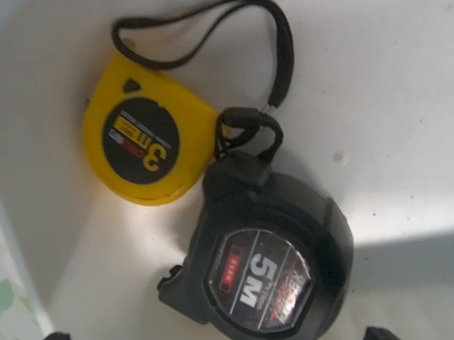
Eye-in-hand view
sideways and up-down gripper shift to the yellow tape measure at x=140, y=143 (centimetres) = 3.3 to the left, 3.6 up
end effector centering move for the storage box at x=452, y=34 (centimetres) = 9.1 to the right, 7.6 up
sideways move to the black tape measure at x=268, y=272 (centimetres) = 1.9 to the right
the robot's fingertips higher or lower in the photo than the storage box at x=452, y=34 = lower
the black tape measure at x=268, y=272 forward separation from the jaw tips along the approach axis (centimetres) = 2.0
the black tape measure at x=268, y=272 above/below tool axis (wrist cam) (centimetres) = 0.4 up
